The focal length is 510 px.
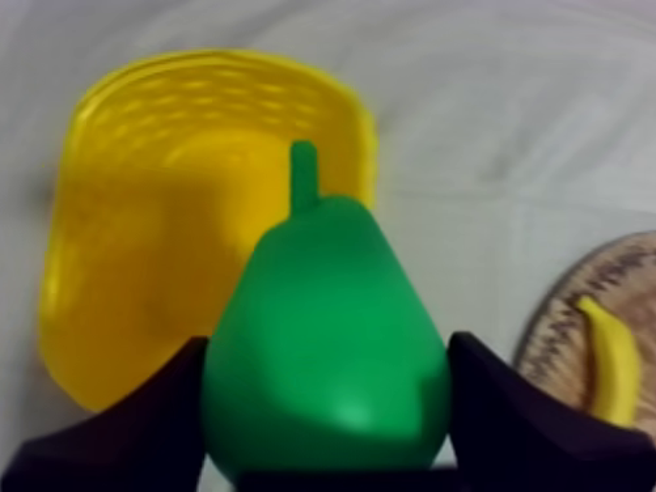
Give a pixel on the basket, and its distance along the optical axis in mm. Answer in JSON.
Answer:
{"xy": [126, 288], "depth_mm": 360}

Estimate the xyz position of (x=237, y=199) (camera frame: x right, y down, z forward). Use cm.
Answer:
(-7.1, -3.7, 39.4)

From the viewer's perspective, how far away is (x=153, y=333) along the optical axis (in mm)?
369

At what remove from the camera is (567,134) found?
0.409 meters

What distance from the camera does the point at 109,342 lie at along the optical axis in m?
0.323

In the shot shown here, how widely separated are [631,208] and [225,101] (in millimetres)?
360

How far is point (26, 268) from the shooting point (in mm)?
384

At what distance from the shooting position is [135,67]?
29.5cm

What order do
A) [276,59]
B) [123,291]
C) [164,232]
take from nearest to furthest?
[276,59] → [123,291] → [164,232]

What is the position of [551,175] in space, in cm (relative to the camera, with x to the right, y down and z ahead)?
(19.2, -6.0, 40.3)

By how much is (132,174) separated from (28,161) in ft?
0.423

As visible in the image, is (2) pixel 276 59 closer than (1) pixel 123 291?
Yes

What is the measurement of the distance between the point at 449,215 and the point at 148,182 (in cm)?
24.1

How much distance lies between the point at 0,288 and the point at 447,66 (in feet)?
1.452

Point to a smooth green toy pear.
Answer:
(321, 301)

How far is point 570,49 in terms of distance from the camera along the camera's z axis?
1.387 ft

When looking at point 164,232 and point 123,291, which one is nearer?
point 123,291

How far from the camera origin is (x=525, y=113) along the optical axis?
41.1 cm

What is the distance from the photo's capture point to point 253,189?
1.295 feet
